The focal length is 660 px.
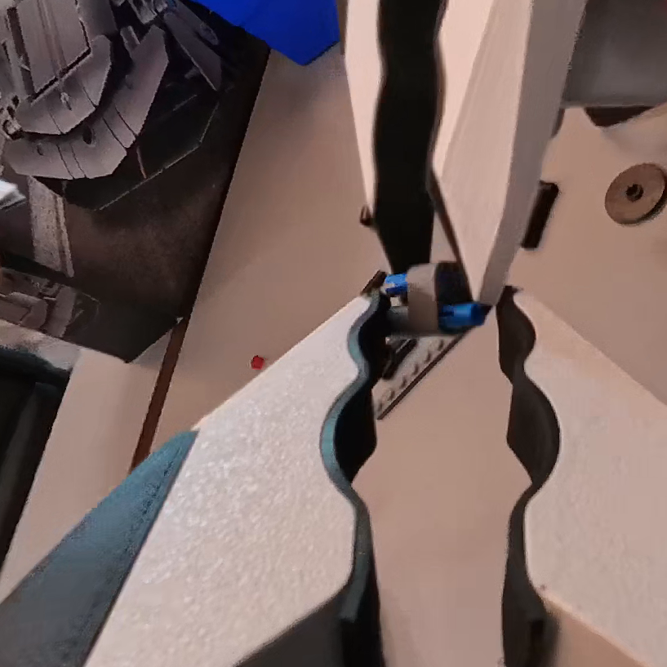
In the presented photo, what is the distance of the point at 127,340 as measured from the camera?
496mm

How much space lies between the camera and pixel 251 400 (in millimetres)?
103

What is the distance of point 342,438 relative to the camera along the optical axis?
9.8 centimetres

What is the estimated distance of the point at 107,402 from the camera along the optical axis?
527mm

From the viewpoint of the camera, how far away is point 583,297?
23.6cm

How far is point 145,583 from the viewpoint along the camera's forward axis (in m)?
0.075

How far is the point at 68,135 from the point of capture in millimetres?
443

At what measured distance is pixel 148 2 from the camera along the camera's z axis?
0.479 metres

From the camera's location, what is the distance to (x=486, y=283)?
0.412ft
